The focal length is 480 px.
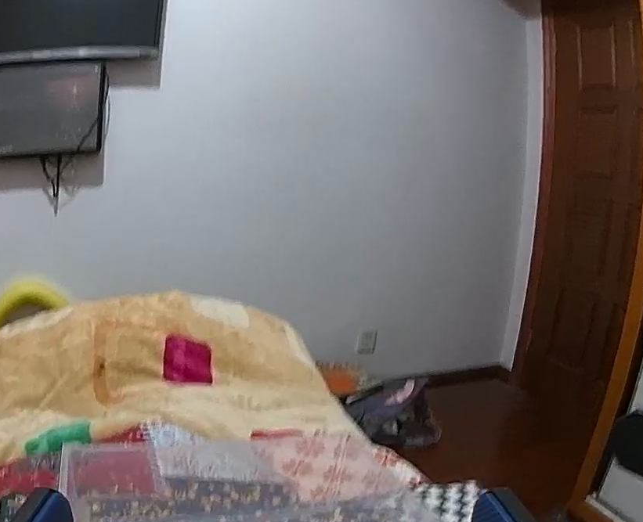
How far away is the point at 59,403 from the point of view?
633mm

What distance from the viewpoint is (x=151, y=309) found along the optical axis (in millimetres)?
815

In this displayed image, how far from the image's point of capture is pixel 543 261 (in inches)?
85.47

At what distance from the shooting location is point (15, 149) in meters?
1.21

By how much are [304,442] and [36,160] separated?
1.35m

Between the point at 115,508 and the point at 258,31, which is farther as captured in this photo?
the point at 258,31

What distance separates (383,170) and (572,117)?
39.35 inches

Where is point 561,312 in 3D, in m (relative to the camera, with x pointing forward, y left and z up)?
(2.049, -1.127, -0.194)

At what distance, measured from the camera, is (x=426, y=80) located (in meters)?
1.91

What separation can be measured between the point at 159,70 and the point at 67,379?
1.14m

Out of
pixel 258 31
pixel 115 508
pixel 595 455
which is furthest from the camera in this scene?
pixel 258 31

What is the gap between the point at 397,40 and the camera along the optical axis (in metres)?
1.82

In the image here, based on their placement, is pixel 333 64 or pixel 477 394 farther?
pixel 477 394

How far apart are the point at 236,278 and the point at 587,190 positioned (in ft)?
5.16

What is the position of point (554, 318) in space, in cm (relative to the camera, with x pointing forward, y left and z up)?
(209.3, -110.8, -22.9)

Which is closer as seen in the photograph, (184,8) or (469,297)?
(184,8)

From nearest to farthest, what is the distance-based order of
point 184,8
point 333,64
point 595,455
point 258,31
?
1. point 595,455
2. point 184,8
3. point 258,31
4. point 333,64

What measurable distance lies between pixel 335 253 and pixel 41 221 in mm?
1060

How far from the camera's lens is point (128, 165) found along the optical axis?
1452 mm

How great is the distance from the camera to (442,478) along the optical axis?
4.694 feet

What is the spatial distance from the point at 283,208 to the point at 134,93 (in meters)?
0.66

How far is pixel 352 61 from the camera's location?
1.75 metres

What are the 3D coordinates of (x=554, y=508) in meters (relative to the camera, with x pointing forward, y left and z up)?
(1.274, -0.781, -0.749)
